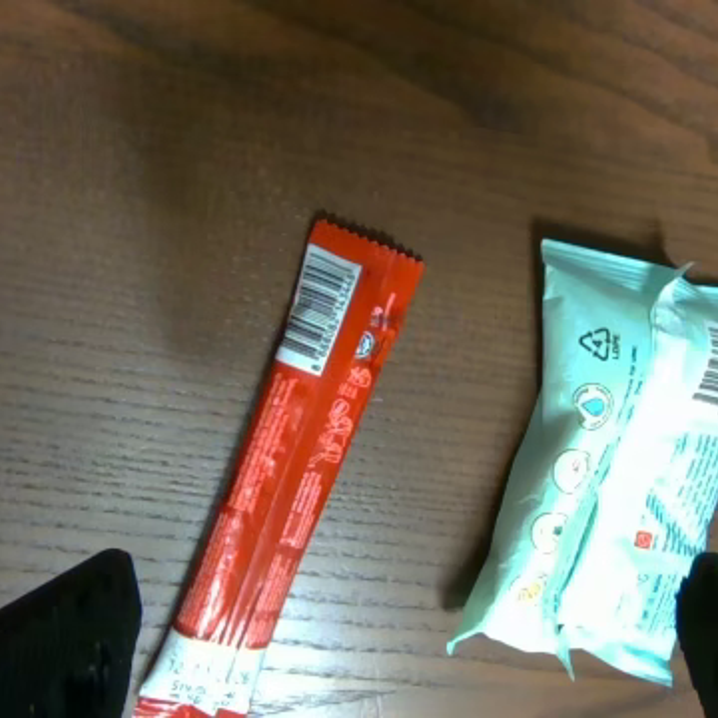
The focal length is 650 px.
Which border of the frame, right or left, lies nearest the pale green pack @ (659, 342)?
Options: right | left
right
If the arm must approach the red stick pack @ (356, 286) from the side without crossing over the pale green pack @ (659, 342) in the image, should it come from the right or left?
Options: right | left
left
